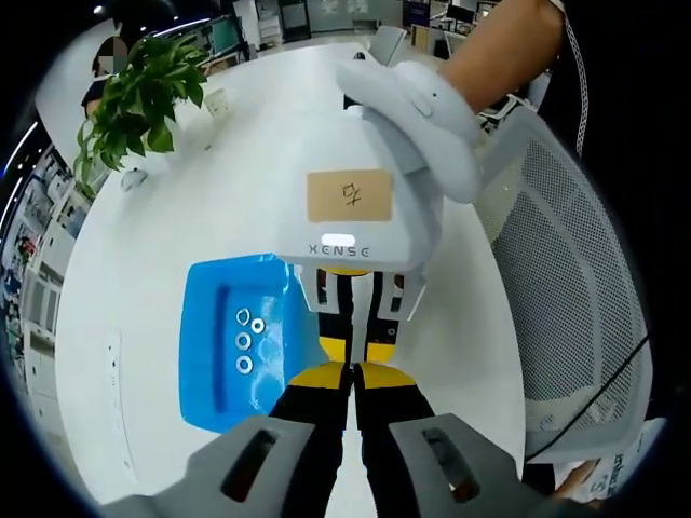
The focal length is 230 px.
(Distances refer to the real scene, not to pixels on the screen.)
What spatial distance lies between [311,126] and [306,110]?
0.478 m

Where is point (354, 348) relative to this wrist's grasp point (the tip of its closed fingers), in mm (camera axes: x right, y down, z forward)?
(1, 28, 96)

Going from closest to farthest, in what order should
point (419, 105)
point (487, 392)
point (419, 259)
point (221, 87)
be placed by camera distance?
point (419, 105)
point (419, 259)
point (487, 392)
point (221, 87)

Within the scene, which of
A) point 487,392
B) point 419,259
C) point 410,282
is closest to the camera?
point 419,259

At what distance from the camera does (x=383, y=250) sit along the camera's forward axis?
0.067 m

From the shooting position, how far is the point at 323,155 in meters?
0.065

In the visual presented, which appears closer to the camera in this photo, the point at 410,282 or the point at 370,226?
the point at 370,226

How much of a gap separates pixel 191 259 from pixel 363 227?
1.004 feet

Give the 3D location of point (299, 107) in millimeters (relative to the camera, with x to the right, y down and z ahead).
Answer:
(-120, -361, 446)

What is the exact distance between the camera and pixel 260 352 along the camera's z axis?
0.209 meters

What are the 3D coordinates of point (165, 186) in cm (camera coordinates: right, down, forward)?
(-40.6, -16.1, 36.1)

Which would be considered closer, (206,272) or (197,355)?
(197,355)

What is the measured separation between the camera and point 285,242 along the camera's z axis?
7.2 centimetres

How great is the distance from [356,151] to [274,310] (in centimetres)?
20.6

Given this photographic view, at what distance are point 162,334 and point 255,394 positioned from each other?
16.5 cm

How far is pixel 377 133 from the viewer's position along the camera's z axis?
0.063 metres

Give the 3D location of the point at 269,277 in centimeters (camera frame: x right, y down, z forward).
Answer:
(-8.5, 1.9, 22.9)

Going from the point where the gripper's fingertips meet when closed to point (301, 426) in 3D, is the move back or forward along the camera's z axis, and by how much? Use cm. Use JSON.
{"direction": "back", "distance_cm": 6.3}

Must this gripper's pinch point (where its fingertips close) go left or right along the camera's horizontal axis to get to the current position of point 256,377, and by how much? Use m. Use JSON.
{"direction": "left", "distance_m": 0.099}

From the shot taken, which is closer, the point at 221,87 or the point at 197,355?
the point at 197,355

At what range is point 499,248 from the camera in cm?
29.5

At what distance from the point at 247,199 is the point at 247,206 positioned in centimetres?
1.6

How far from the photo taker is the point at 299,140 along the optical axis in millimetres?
67

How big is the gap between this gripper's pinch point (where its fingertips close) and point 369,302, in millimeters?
119

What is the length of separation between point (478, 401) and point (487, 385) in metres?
0.020

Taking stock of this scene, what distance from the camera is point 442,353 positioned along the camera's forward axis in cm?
20.3

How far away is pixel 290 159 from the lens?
6.7cm
